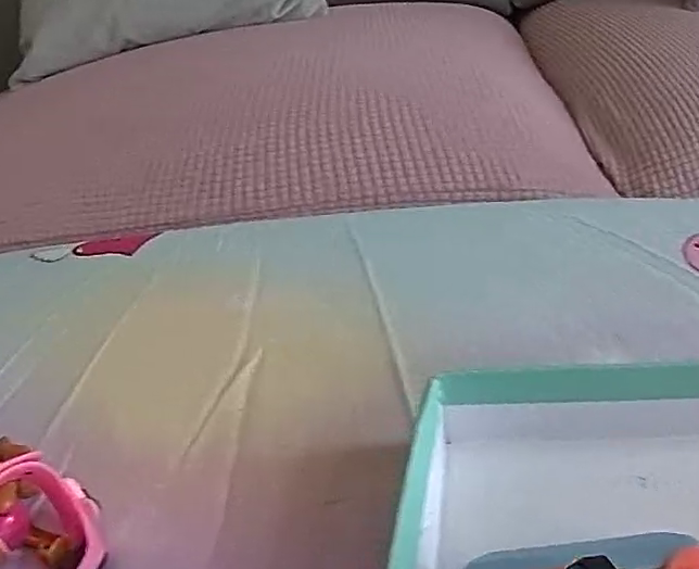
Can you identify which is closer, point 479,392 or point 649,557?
point 649,557

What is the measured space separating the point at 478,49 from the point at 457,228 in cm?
34.8

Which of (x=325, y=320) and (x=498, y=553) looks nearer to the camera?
(x=498, y=553)

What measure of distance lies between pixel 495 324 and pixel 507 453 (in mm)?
66

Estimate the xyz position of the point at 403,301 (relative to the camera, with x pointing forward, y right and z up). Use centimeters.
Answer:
(28.1, 2.3, -0.7)

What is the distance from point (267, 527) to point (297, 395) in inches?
2.23

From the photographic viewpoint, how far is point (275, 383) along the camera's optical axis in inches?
9.88

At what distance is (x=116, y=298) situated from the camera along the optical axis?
31.6 centimetres

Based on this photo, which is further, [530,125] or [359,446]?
[530,125]

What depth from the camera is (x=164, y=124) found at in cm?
51.6

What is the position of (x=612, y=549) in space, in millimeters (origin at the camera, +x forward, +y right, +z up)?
(155, 70, -66)

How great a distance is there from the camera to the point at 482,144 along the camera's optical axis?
0.43 metres

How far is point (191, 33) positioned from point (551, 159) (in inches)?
19.12

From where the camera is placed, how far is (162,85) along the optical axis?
59.8cm

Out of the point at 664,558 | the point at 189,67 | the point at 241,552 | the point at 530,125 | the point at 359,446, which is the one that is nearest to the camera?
the point at 664,558

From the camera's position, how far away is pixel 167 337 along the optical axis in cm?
28.4

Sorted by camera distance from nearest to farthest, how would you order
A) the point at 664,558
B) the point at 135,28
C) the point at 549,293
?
the point at 664,558
the point at 549,293
the point at 135,28

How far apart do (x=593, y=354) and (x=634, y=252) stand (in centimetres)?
7.6

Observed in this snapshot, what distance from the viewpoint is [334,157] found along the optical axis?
1.408 ft

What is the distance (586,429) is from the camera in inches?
7.97

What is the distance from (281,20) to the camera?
725 millimetres

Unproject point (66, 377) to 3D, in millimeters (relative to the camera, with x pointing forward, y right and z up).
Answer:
(272, -124, -39)

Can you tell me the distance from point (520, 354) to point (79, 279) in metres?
0.23
